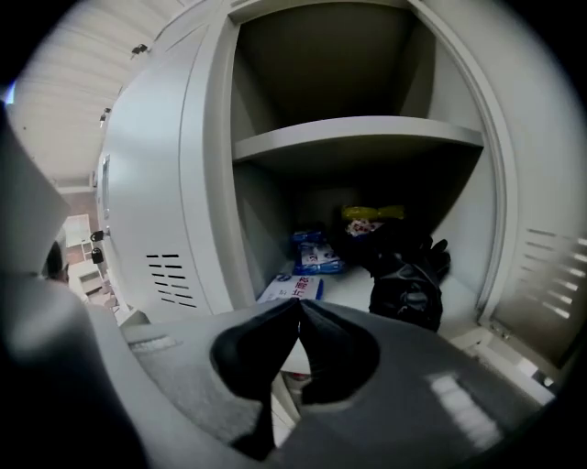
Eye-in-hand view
Determine whether the surface at x=265, y=226 is located at a distance greater than 0.2 metres from the camera.
A: No
B: Yes
B

Determine whether the yellow packet at x=371, y=215 is located at a distance greater than 0.1 metres from the camera.
A: No
B: Yes
B

Determine whether the surface at x=338, y=293 is located at a distance greater than 0.48 metres from the camera.
A: No
B: Yes
A

Determine whether the white box at x=294, y=289 is located at a distance greater than 0.3 metres from the camera.
A: No
B: Yes
A

Determine whether the surface at x=306, y=118 is located at a distance greater than 0.6 metres from the camera.
A: No
B: Yes
A

Determine whether the surface at x=400, y=215 is located at a distance greater than 0.1 metres from the camera.
A: No
B: Yes
B

Can you tell how far the surface at x=296, y=150 is from the camera?
A: 0.154 metres
B: 0.091 metres
A

camera to the surface at x=229, y=248 distance pls
A: 0.107 metres
B: 0.732 metres
C: 0.385 metres
D: 0.203 metres
A

